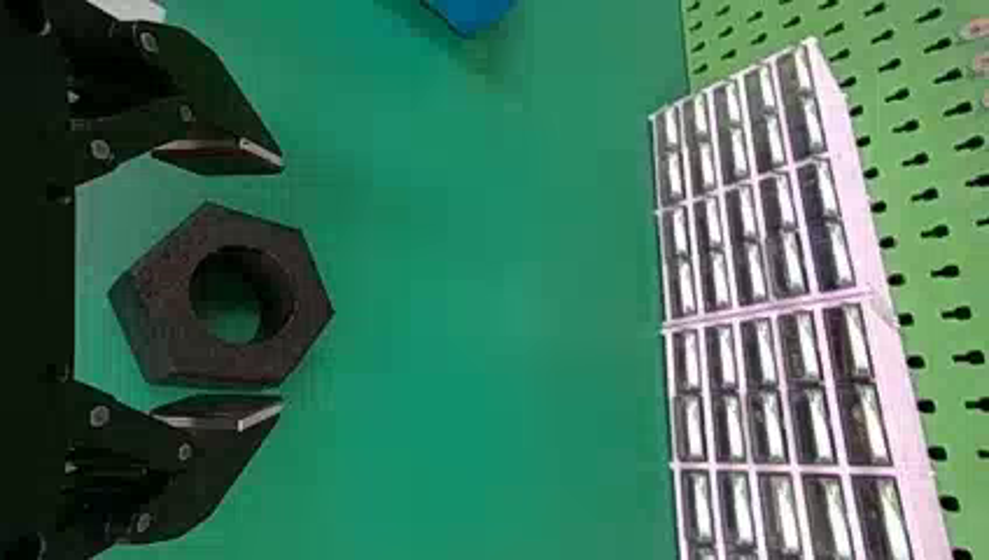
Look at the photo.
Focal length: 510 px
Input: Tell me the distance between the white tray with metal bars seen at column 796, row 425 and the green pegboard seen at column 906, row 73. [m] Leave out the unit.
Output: 0.508
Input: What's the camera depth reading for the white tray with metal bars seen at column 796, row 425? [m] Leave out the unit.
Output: 0.505
